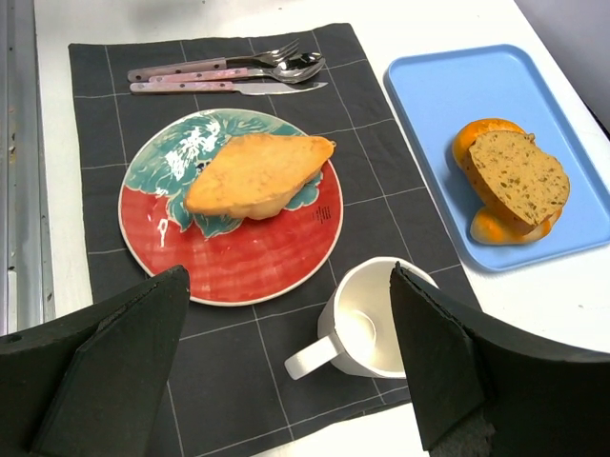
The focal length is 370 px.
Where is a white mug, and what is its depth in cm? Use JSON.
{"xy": [356, 332], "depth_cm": 34.7}
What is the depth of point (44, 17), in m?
0.456
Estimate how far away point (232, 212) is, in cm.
33.9
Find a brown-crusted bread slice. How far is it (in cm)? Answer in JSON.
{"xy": [519, 181], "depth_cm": 38.3}
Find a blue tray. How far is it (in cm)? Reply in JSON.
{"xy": [443, 90], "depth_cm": 49.7}
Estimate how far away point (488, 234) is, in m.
0.398
